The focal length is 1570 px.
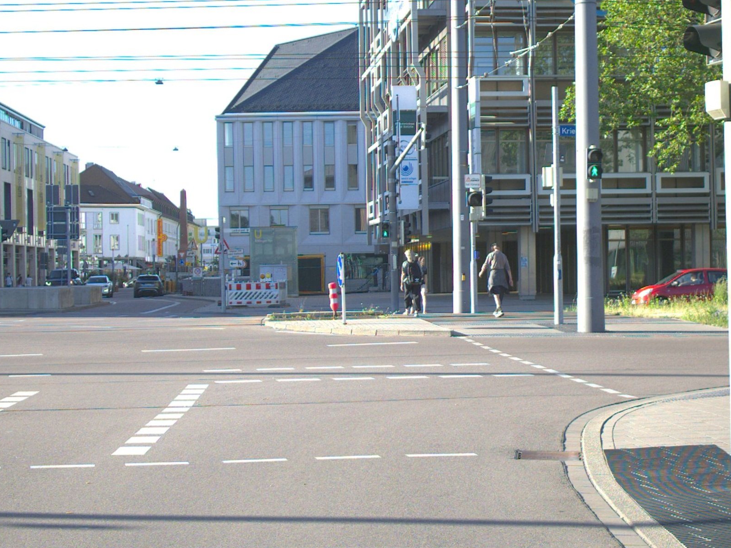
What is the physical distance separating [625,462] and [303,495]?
2812mm

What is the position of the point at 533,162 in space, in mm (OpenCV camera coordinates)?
(7007, -4604, 65399)

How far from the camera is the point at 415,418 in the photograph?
1460cm

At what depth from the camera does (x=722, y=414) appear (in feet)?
48.9

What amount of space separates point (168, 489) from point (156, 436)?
10.3ft

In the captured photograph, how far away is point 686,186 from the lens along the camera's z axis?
65.7 metres

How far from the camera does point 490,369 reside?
2103 cm

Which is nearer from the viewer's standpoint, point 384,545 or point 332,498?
point 384,545

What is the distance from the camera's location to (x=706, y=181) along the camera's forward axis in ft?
216

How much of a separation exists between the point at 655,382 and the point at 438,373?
2.86 m

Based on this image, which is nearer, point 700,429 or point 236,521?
point 236,521

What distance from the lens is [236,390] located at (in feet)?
59.1

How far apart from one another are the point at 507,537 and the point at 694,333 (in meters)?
19.5

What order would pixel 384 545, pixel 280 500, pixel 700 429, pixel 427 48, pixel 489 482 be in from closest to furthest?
1. pixel 384 545
2. pixel 280 500
3. pixel 489 482
4. pixel 700 429
5. pixel 427 48

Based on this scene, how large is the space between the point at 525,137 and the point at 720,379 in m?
51.3

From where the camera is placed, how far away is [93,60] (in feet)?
106

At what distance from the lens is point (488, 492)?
33.9ft

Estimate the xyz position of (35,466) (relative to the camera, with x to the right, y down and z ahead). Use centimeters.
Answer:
(-240, 139, 1144)

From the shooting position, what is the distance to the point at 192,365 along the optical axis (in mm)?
21619

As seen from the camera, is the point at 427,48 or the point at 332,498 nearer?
the point at 332,498

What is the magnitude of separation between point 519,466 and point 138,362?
11958 mm

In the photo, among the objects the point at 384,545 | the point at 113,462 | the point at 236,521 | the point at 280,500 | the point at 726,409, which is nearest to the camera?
the point at 384,545

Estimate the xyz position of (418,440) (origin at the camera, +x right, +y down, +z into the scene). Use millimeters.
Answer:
(441, 1364, 12996)
